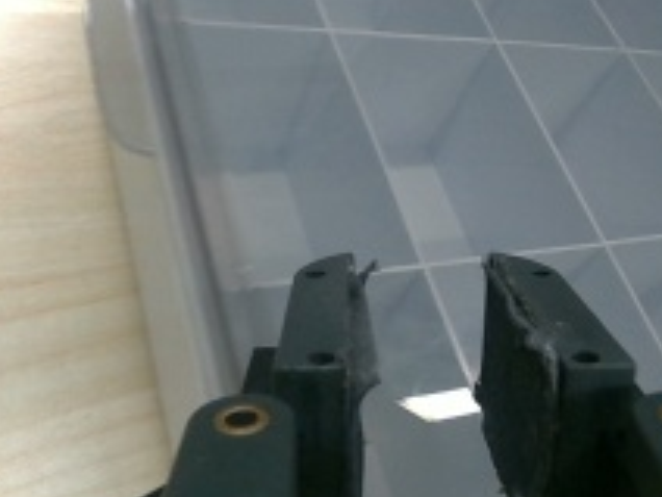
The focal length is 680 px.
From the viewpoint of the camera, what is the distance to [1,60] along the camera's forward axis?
0.750 ft

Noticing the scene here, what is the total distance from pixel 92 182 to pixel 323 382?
16.2 centimetres

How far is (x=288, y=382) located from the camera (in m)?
0.076

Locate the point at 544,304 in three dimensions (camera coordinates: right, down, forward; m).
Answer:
(0.028, 0.007, 0.088)

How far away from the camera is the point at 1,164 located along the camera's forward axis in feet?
0.686

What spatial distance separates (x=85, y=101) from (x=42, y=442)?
0.115 m

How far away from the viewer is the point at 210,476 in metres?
0.063

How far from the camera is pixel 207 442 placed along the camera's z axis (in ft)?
0.222

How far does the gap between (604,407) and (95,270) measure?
0.531 feet

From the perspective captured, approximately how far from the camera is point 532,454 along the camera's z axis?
8.1 cm

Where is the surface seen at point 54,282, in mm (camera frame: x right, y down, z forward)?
(-78, 10, 195)

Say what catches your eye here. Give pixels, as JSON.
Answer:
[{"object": "lid", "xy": [582, 123]}]

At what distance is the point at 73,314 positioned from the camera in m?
0.192

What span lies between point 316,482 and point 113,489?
0.113 meters

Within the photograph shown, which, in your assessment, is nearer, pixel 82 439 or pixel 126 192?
pixel 82 439

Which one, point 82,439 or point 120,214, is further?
point 120,214

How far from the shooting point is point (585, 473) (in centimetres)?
7.5
